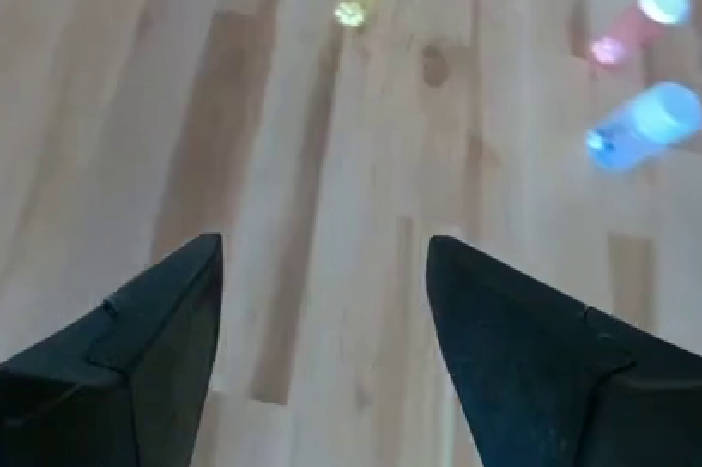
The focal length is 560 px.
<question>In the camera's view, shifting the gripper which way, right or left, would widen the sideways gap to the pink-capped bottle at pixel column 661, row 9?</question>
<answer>left</answer>
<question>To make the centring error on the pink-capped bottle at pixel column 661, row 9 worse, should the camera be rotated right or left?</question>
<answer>left</answer>
